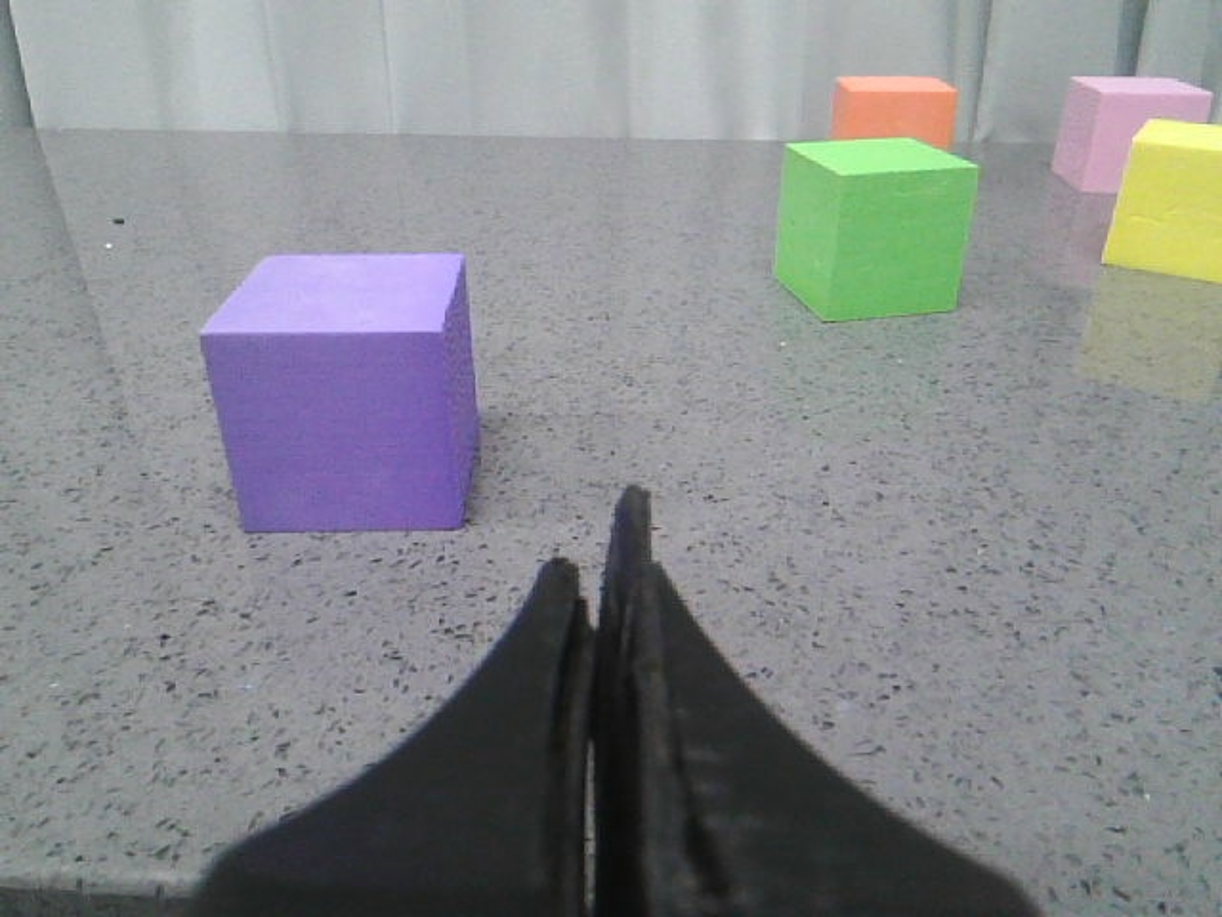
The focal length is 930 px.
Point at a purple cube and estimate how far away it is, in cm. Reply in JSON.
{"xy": [337, 354], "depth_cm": 23.4}
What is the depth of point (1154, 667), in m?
0.21
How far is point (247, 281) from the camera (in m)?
0.26
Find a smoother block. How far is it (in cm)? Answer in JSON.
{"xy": [1169, 205], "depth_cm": 43.2}
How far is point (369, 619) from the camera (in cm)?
22.5
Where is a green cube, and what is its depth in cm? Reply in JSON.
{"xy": [875, 211], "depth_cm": 37.4}
